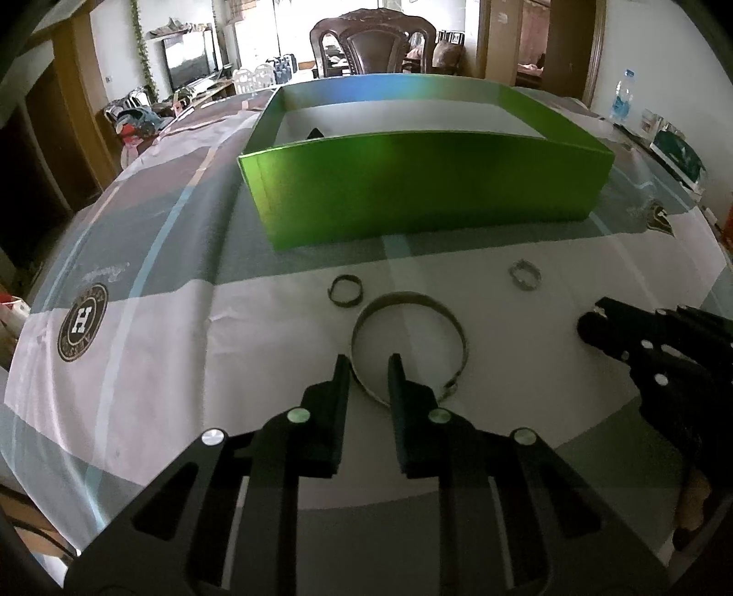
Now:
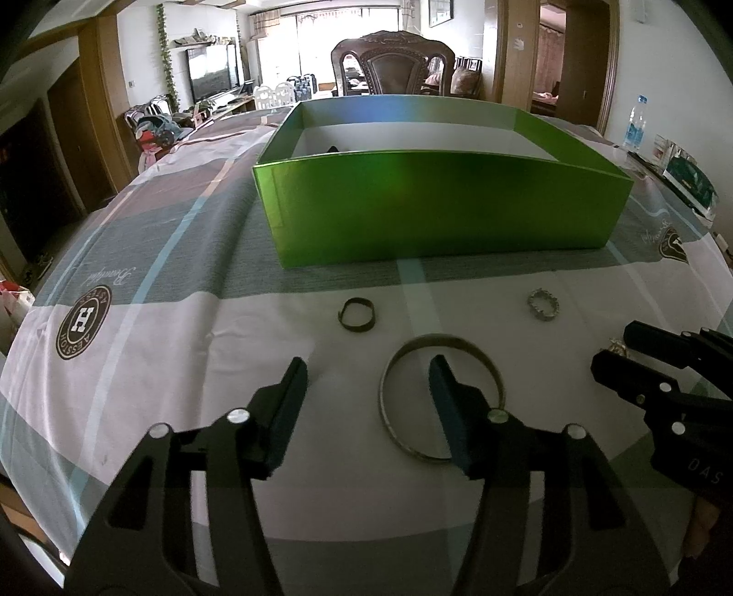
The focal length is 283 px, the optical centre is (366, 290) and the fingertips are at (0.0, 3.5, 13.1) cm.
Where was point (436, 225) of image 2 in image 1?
[418, 202]
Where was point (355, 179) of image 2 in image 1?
[336, 162]
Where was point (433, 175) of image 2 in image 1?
[417, 156]
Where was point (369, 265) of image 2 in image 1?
[356, 243]
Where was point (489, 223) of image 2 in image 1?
[470, 198]
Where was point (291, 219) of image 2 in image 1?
[279, 205]
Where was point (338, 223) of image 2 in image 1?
[325, 206]
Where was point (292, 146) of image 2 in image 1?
[275, 130]
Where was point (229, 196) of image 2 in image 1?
[215, 184]
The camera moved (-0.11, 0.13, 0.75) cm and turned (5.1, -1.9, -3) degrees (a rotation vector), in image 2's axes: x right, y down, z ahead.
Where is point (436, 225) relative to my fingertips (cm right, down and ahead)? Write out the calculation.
In image 1: (418, 202)
Lens distortion: small
With the camera's turn undone = (418, 202) rotated by (-5.1, 1.9, 3) degrees = (430, 231)
Disparity in x = 430 - 436 = -6 px, too small to triangulate
Depth ≈ 16.4 cm
Right of the camera ≈ 4.2 cm
Down from the camera ≈ -4.0 cm
Offset = (right, down, depth) - fingertips = (4.2, -4.0, 16.4) - (0.0, 3.5, 13.1) = (4.2, -7.5, 3.3) cm
Between the fingers? no
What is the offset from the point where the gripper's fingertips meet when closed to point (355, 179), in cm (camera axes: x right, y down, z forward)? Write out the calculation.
In image 1: (336, 162)
Lens distortion: too large to triangulate
Depth ≈ 13.6 cm
Right of the camera ≈ -0.6 cm
Down from the camera ≈ -5.7 cm
Offset = (right, down, depth) - fingertips = (-0.6, -5.7, 13.6) - (0.0, 3.5, 13.1) = (-0.6, -9.2, 0.5) cm
Between the fingers? no
